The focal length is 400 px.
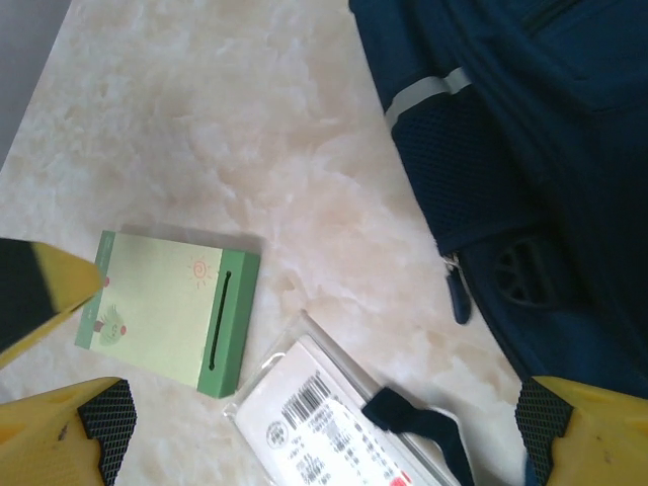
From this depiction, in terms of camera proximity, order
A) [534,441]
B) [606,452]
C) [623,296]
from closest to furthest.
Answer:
[606,452] < [534,441] < [623,296]

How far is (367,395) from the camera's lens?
0.222 metres

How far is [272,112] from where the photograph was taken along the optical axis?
27.6 cm

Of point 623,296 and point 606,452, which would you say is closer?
point 606,452

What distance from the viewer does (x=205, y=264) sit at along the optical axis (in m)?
0.264

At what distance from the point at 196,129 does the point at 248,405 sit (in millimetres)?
204

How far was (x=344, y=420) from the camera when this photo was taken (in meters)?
0.225

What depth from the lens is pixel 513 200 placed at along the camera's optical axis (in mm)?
171

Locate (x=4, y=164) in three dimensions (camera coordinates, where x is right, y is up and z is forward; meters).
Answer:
(-0.336, 0.087, 0.414)

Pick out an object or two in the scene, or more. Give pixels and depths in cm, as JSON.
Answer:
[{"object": "white barcoded packet", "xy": [305, 410], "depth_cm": 23.6}, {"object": "navy backpack", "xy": [547, 152], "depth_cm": 15.3}]

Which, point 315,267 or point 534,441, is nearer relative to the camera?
point 534,441

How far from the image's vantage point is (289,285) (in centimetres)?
25.2

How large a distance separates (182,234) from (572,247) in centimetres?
24.7

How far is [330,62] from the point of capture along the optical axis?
0.262 metres

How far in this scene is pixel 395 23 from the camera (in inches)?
7.99

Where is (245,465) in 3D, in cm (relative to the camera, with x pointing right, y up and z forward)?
(-4.9, -13.6, 24.7)

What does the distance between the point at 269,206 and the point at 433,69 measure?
0.130 metres

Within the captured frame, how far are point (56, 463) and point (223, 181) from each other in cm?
23.5
